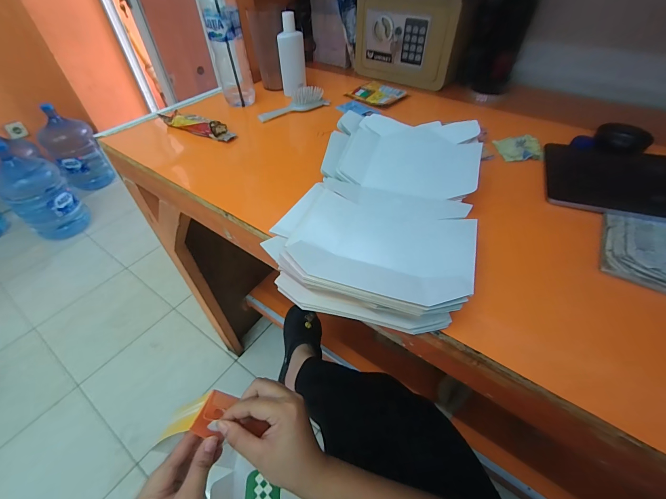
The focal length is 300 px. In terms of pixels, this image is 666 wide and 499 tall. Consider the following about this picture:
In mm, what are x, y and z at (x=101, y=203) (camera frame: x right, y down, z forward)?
(-1462, -292, 1920)

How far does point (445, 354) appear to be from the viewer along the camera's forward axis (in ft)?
0.998

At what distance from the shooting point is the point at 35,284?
1.382 m

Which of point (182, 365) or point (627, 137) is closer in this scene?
point (627, 137)

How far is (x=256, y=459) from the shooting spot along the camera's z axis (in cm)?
27.8

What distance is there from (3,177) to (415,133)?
5.992 ft

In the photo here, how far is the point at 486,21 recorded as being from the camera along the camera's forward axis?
0.655 meters

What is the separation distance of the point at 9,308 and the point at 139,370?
0.746m

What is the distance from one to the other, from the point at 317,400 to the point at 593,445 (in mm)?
483

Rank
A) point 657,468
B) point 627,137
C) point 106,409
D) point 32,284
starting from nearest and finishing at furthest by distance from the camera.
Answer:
1. point 657,468
2. point 627,137
3. point 106,409
4. point 32,284

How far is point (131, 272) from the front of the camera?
1.415m

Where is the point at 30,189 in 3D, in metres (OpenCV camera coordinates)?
(-1.425, -0.283, 1.434)

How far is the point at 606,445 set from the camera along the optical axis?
0.815 feet

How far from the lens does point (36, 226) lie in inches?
59.86

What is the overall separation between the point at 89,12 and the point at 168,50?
1.690 feet

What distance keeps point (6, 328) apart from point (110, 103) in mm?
1273

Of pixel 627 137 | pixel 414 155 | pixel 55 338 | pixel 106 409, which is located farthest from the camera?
pixel 55 338

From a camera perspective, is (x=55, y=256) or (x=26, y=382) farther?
(x=55, y=256)

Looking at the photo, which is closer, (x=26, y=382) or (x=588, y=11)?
(x=588, y=11)

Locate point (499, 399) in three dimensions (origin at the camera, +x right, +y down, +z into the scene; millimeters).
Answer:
(161, 145, 295)

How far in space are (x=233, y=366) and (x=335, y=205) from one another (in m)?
0.967

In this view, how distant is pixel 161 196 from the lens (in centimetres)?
52.7

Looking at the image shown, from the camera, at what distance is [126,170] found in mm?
561
